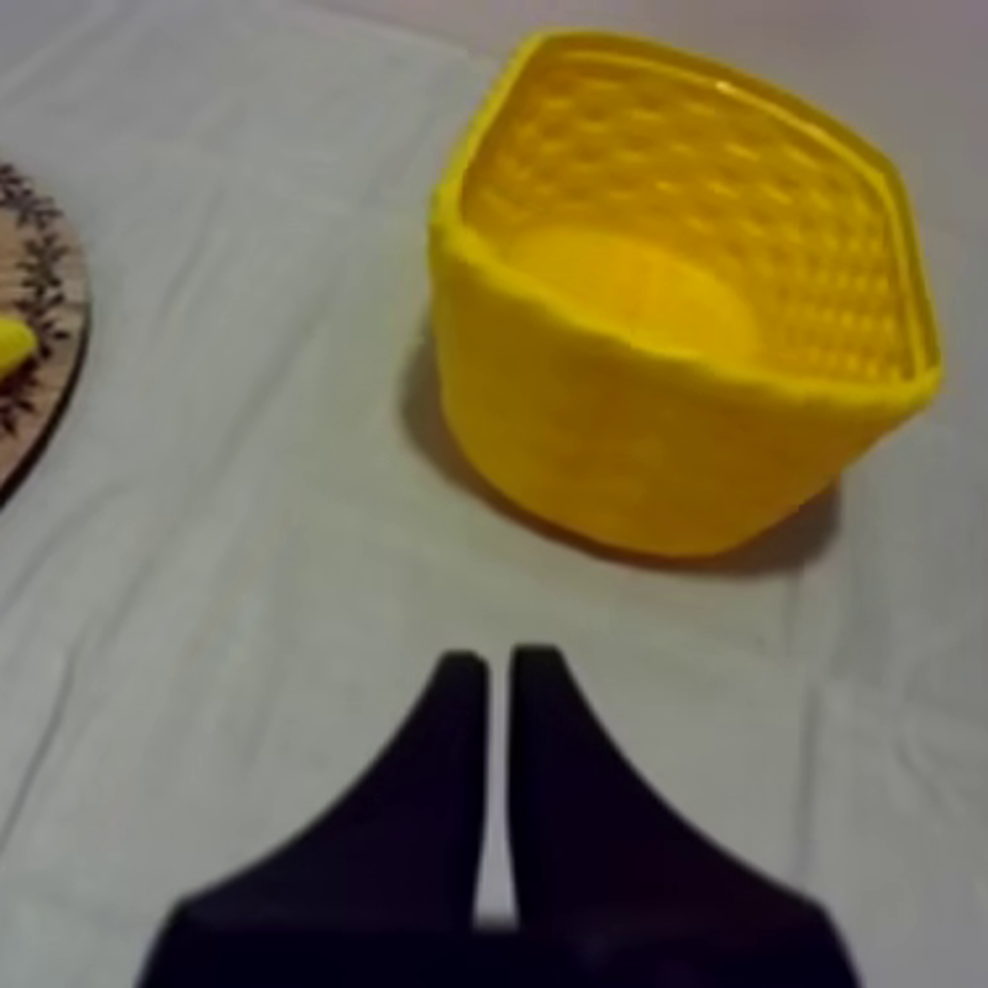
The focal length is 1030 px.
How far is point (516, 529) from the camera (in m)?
0.372
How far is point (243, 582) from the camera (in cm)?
32.8
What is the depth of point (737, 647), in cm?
36.3
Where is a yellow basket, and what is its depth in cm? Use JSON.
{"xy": [679, 292], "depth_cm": 47.5}
